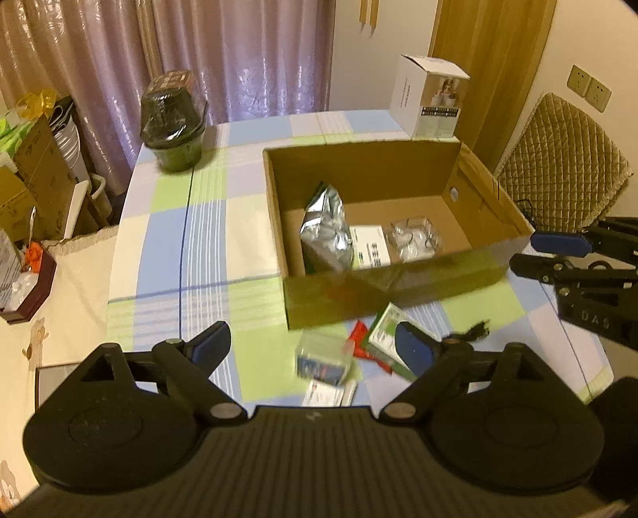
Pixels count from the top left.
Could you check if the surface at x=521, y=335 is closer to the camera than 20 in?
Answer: yep
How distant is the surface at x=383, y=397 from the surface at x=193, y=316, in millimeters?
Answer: 252
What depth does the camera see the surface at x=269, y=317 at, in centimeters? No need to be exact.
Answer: 36
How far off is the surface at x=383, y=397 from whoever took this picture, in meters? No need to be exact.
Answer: 0.30
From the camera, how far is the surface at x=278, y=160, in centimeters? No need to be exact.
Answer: 40
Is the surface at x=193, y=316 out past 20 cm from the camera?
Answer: yep
